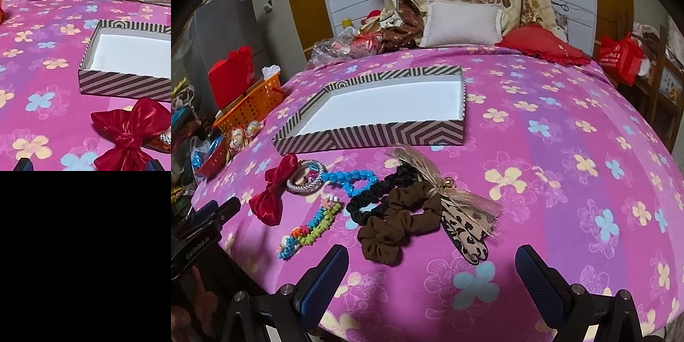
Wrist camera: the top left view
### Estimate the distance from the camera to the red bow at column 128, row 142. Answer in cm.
17.3

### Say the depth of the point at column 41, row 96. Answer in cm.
26.7

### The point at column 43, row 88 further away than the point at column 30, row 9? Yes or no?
No.

